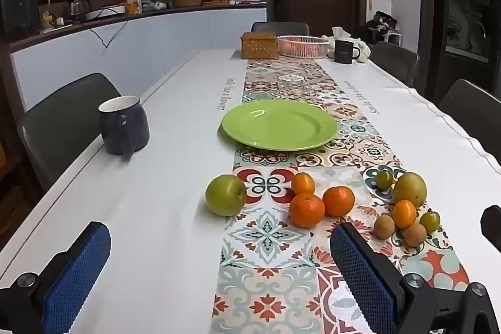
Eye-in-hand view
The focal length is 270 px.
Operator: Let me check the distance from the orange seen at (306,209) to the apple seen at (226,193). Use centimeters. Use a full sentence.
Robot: The real-world distance between the orange seen at (306,209) and the apple seen at (226,193) is approximately 9.1 cm.
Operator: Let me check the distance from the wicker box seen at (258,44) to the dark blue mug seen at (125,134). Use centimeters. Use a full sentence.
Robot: The real-world distance between the wicker box seen at (258,44) and the dark blue mug seen at (125,134) is approximately 83.4 cm.
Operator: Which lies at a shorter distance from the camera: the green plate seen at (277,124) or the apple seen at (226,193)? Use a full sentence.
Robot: Weighing the green plate seen at (277,124) against the apple seen at (226,193) for camera distance, the nearer is the apple.
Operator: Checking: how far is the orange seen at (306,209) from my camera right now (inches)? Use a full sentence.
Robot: From the viewpoint of this photo, the orange seen at (306,209) is 11.1 in away.
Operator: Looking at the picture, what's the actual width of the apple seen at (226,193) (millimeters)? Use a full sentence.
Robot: The apple seen at (226,193) is roughly 47 mm across.
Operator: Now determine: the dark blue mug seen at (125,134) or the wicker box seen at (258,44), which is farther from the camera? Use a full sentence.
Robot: Given the dark blue mug seen at (125,134) and the wicker box seen at (258,44), the farther one from the lens is the wicker box.
